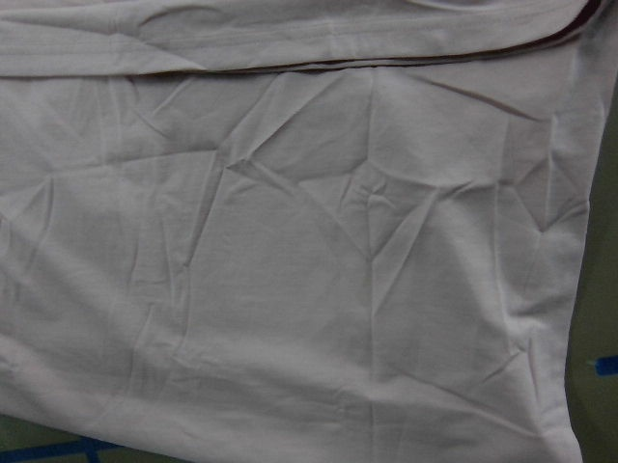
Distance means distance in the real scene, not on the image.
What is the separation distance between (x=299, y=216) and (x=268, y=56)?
0.091m

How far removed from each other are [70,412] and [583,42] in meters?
0.379

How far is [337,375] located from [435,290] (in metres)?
0.076

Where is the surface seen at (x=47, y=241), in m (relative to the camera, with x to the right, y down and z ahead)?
(-0.175, 0.008, 0.297)

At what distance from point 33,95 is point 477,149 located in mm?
272

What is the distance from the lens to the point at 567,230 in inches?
8.86

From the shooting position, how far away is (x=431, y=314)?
0.247 m

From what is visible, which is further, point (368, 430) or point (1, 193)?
point (1, 193)

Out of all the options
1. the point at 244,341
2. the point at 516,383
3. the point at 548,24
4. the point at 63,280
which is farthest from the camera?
the point at 63,280

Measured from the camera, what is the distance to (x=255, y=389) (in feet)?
0.907

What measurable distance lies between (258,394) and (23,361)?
0.174 meters

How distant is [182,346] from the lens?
0.938 feet

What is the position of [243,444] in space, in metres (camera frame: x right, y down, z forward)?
(-0.041, 0.133, 0.277)

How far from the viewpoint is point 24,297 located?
0.306 m

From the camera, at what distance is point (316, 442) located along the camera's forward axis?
267 mm

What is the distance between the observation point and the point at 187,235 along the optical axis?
0.273 metres

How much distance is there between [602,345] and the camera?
0.229 meters

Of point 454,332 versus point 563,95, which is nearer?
point 563,95

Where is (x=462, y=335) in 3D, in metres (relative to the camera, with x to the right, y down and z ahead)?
(0.083, 0.058, 0.245)

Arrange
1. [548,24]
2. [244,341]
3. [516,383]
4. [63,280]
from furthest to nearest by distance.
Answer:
1. [63,280]
2. [244,341]
3. [516,383]
4. [548,24]

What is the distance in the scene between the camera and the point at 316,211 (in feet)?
0.833

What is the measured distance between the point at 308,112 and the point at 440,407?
18.1cm

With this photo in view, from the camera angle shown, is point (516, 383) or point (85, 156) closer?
point (516, 383)
